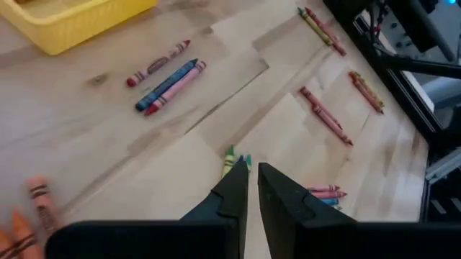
Question: Please say if the yellow bin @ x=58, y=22 is on the left or right of the tool. Reply in plain English.
Answer: With the gripper as reference, the yellow bin sits to the left.

Question: Work out where to send the fingers, relative to themselves, to reach the orange crayon @ x=26, y=241. Reply in plain English.
Answer: From the current fingertip position, the orange crayon @ x=26, y=241 is reached by moving 13.7 centimetres to the left, 5.7 centimetres down and 1.3 centimetres forward.

Question: wrist view, how much up or down to line the jaws with the yellow bin? Reply in plain English.
Answer: To bring the jaws onto the yellow bin vertically in the wrist view, the gripper should travel 7.1 centimetres up.

Question: Approach-axis distance from fingertips to the yellow bin, please. Reply in plain English.
Answer: Along where the gripper points, the separation between its tips and the yellow bin is 6.8 centimetres.

